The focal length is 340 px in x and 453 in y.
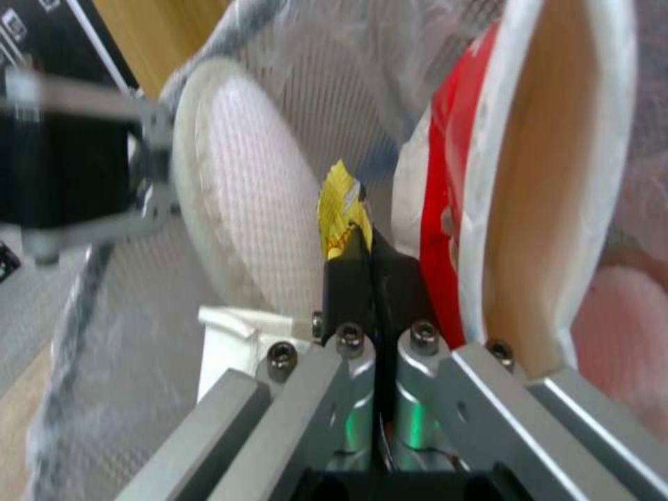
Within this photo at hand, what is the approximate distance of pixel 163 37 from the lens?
19.04 inches

